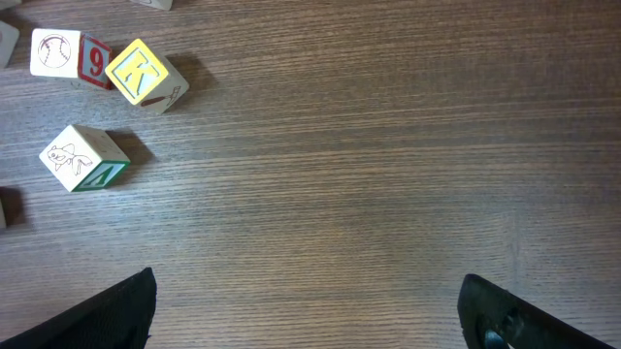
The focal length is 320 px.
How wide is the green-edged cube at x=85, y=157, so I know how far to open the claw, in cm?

4.0

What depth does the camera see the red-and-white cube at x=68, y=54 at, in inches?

7.5

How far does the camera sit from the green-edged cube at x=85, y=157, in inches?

7.4

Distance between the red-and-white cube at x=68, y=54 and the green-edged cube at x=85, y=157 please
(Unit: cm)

6.4

